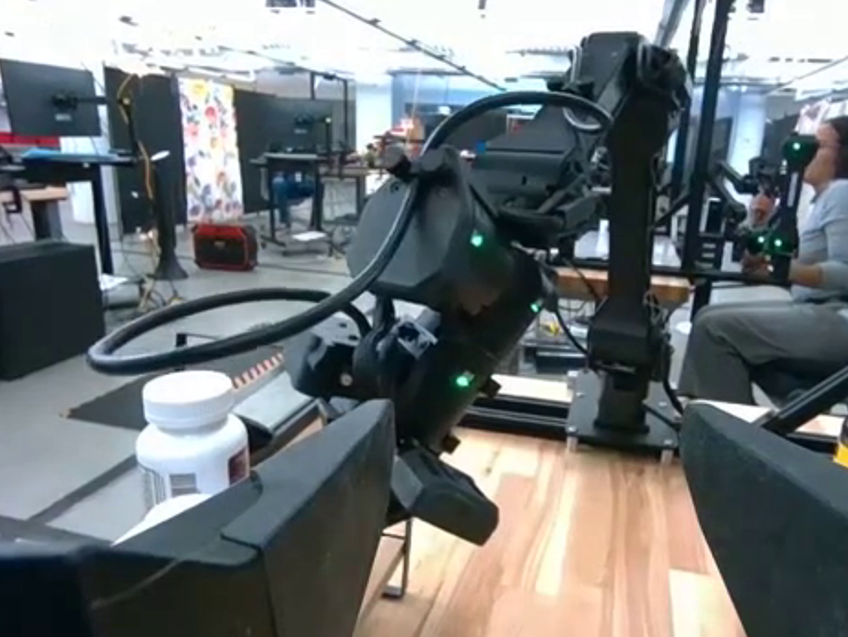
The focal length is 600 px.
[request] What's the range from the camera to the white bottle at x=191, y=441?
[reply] 35.7 centimeters
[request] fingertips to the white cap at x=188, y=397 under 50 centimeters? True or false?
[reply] true
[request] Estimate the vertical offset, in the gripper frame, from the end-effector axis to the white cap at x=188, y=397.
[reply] down by 10.7 centimeters
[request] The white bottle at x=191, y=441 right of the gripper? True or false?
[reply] false
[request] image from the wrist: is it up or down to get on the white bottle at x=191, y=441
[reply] down
